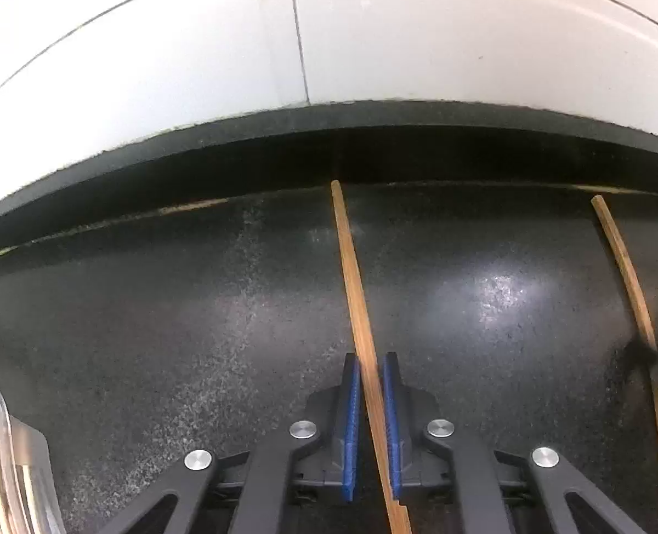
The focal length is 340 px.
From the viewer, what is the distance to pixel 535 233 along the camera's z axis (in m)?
0.150

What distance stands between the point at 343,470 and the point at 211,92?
5.62 inches

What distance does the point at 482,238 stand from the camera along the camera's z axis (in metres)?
0.151

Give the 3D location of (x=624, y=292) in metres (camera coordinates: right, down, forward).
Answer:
(0.155, 0.012, 0.127)

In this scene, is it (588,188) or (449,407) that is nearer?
(449,407)

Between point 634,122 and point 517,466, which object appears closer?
point 517,466

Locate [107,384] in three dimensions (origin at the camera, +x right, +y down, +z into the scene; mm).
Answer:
(-108, 54, 130)

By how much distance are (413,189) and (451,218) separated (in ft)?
0.080

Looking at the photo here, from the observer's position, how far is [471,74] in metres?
0.116

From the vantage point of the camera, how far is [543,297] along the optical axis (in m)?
0.131

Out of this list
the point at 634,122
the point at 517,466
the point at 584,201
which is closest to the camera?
the point at 517,466

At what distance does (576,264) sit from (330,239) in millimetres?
125

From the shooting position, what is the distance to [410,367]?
126mm

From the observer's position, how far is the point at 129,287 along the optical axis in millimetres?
152

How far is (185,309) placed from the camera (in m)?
0.144

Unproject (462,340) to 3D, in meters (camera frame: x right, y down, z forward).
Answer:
(0.055, 0.030, 0.130)

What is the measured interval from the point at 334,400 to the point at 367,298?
55 mm

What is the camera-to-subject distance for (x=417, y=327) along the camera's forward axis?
0.440 ft

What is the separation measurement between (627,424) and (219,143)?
22.9 cm

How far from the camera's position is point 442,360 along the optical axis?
0.127 meters

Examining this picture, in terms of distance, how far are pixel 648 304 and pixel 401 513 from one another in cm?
16.4

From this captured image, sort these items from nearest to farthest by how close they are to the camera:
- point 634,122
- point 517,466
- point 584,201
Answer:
point 517,466
point 634,122
point 584,201
